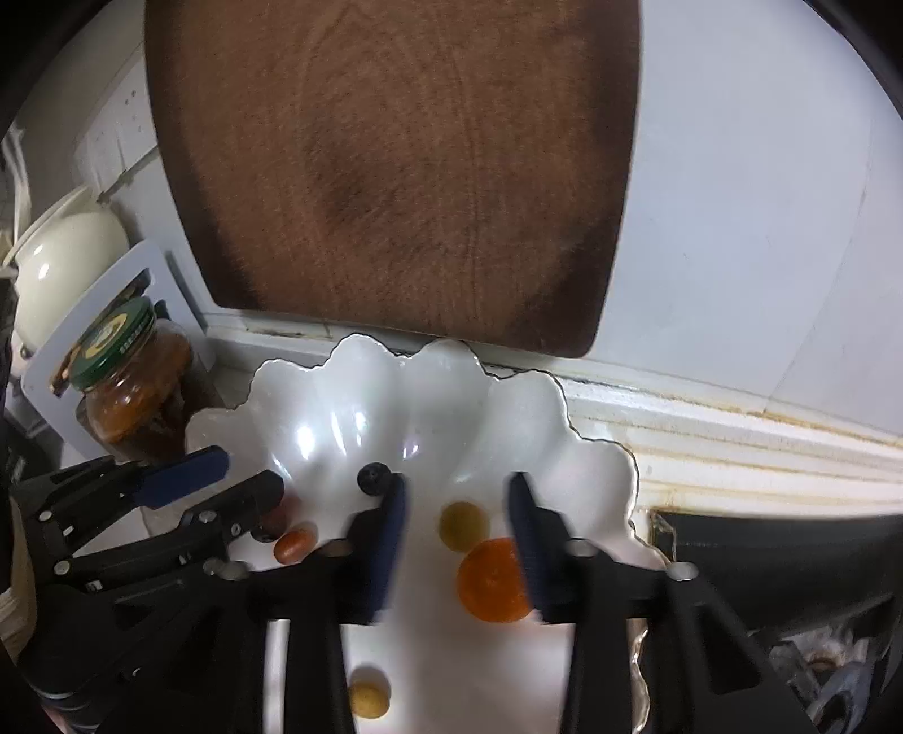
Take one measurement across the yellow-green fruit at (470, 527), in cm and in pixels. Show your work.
Actual size ≈ 3.0 cm
Opposite edges: (438, 527), (489, 527)
Size in the image = 489 - 438 = 51 px
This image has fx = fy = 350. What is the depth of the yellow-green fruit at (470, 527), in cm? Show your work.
Depth = focal length × actual size / size in the image = 350 × 3.0 / 51 = 20.6 cm
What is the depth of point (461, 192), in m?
0.120
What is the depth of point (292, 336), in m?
0.275
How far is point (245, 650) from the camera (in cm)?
4.2
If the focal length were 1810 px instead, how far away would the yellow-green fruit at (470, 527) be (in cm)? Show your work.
Depth = focal length × actual size / size in the image = 1810 × 3.0 / 51 = 106.5 cm
